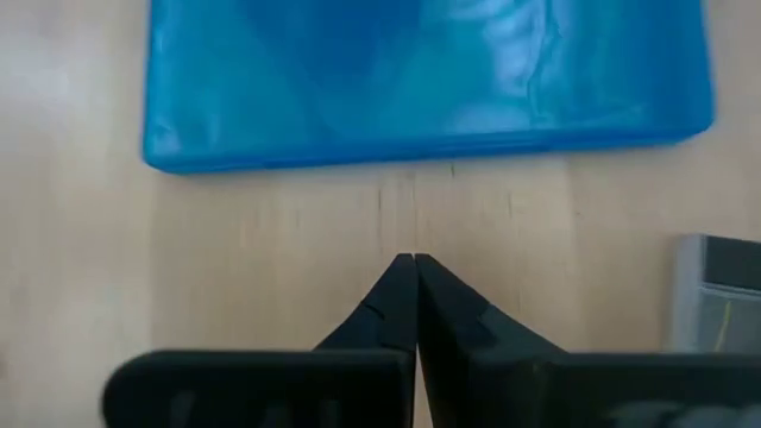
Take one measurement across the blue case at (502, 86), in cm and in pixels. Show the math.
Real size ≈ 17.4 cm
Opposite edges: (146, 86), (710, 86)
Size in pixels = 710 − 146 = 564 px
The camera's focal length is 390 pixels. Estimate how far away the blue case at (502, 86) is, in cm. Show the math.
Depth = focal length × real size / size in pixels = 390 × 17.4 / 564 = 12.0 cm
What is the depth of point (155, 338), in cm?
13.1
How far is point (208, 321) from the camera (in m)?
0.128
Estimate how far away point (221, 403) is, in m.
0.036
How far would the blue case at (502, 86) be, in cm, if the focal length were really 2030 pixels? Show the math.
Depth = focal length × real size / size in pixels = 2030 × 17.4 / 564 = 62.6 cm
